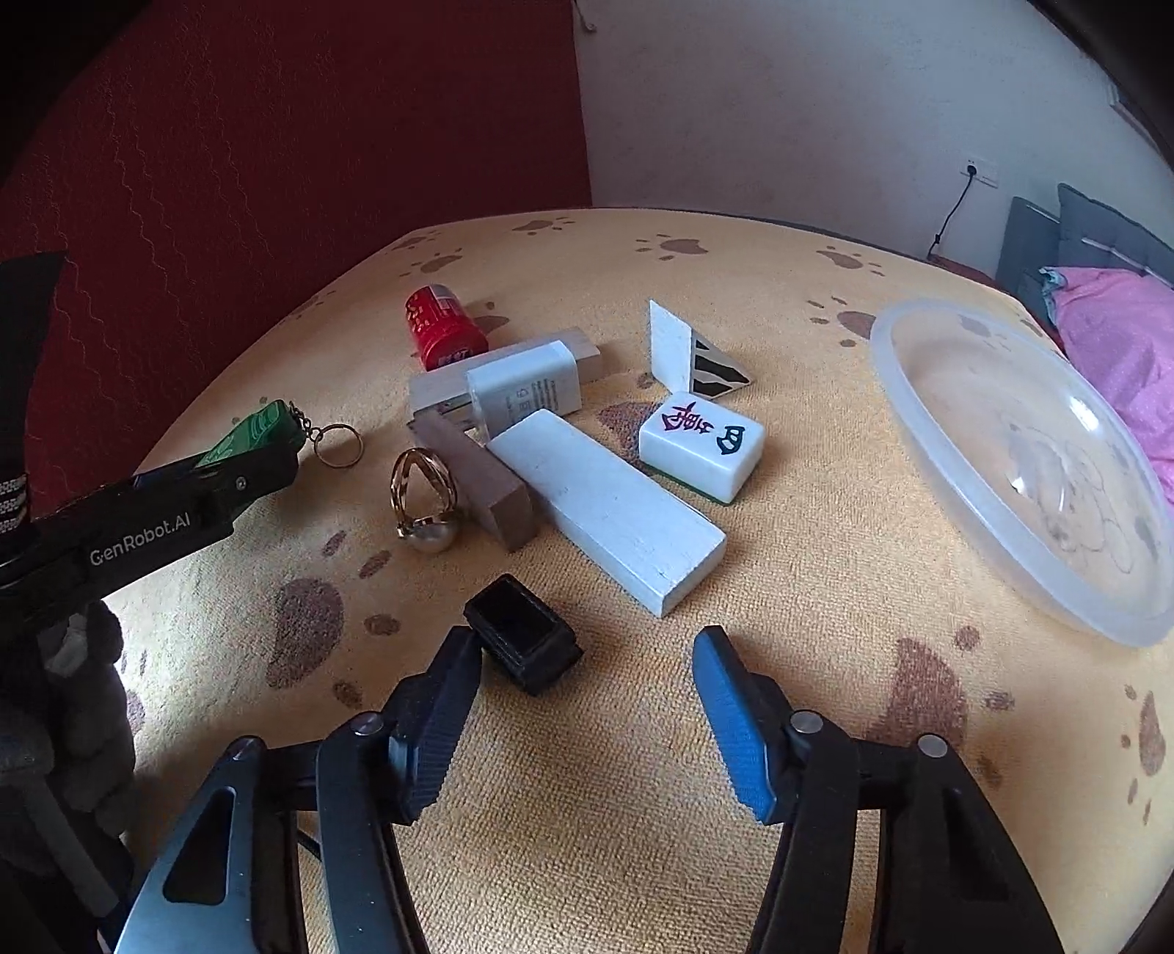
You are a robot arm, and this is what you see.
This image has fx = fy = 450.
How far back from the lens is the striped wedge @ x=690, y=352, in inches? ~6.4 in
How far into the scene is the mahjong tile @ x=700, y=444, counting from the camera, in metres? ~0.148 m
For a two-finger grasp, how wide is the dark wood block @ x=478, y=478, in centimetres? ~1.7 cm
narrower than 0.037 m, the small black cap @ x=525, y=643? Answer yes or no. yes
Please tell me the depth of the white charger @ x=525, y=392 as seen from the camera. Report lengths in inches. ~6.7 in
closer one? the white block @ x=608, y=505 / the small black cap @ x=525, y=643 the small black cap
